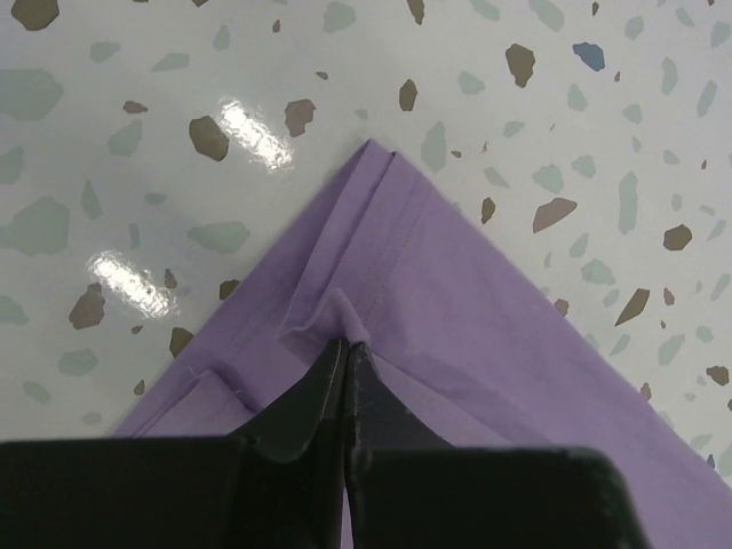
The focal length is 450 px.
The camera is separated from point (621, 277) by 9.4 inches.
The camera depth at point (667, 133) is 9.2 inches.
The actual distance between point (464, 112) and point (394, 257) is close to 3.0 inches.
The distance between the lens and point (665, 130) is 9.2 inches.
The depth of point (138, 209) is 7.3 inches.
Looking through the camera, point (394, 257) is about 8.2 inches away.
Out of point (590, 406) and point (464, 112), the one further from the camera is point (590, 406).
